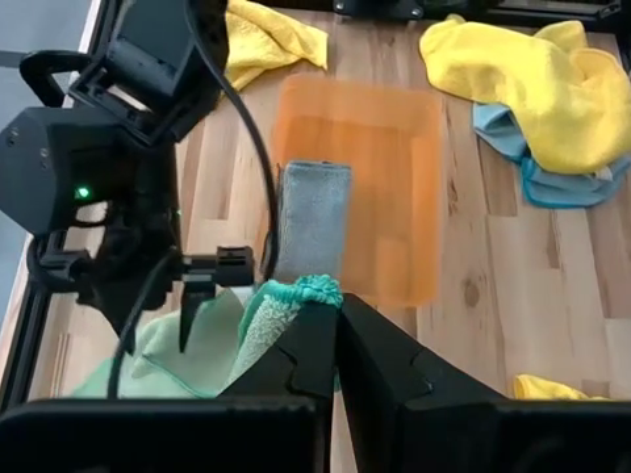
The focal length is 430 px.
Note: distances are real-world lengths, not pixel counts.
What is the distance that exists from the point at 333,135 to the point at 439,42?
0.663 ft

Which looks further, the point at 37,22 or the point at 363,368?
the point at 37,22

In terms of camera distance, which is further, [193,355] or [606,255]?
[606,255]

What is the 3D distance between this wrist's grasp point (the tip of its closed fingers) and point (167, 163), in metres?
0.20

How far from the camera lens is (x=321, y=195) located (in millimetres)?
475

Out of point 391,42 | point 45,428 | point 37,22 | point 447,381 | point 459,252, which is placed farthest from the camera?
point 37,22

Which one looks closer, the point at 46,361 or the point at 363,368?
the point at 363,368

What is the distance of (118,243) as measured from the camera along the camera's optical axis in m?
0.28

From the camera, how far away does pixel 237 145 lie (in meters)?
0.53

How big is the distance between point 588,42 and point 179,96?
66.4 cm

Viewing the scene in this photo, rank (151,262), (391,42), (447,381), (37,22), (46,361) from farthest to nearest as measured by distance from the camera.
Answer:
1. (37,22)
2. (391,42)
3. (46,361)
4. (151,262)
5. (447,381)

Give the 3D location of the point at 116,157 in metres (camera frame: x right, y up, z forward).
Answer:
(-0.121, 0.048, 0.254)

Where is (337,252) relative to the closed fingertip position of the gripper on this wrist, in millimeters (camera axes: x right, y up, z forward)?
(16, 2, 351)

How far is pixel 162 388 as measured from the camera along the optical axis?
425mm

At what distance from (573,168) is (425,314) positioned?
0.24 meters

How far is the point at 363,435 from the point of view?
0.257ft

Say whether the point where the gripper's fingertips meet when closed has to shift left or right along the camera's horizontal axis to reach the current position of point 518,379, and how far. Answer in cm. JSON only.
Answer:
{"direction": "right", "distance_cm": 21.5}

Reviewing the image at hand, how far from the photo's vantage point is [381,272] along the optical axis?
0.50 m

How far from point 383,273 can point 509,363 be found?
17.0 cm

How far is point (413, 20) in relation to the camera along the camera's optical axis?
2.033ft

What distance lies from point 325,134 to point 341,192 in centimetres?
11.0

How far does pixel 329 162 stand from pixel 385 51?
197 mm

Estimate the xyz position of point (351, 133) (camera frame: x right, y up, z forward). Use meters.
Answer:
(0.046, 0.133, 0.554)

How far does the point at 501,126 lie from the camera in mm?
547

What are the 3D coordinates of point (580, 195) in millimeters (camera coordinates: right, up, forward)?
(335, 52, 545)

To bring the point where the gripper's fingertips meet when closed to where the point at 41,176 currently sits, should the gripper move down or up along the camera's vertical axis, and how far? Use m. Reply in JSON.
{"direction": "up", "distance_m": 0.053}

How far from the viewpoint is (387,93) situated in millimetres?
576
